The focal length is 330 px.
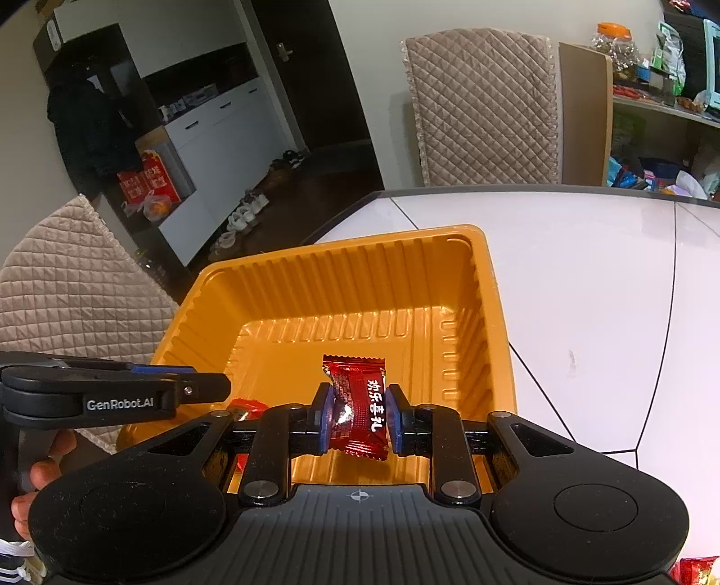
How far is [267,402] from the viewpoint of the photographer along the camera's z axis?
0.276 m

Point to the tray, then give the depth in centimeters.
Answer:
(406, 251), 26.9 centimeters

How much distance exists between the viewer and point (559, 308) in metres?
0.261

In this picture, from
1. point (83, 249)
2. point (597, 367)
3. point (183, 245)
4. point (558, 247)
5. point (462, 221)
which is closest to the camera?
point (597, 367)

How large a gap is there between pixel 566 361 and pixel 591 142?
0.856 m

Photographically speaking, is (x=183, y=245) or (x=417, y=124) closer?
(x=417, y=124)

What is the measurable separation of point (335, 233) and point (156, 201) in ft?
6.225

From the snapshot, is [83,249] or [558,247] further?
[83,249]

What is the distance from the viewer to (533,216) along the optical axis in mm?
353

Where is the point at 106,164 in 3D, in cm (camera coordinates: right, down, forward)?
(-145.2, -83.4, 137.5)

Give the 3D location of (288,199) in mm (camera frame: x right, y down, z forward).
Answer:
(-533, -820, 2344)

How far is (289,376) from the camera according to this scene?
29.0 cm

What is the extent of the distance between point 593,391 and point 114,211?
96.21 inches

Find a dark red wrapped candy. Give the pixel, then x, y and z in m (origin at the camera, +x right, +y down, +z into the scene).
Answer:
(361,400), at (0.000, 0.037, 0.137)

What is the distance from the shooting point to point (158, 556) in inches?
1.33

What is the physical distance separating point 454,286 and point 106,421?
260mm

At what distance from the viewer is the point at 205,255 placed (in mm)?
2046

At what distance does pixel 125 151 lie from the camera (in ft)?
4.851

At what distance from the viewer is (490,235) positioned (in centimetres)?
34.8
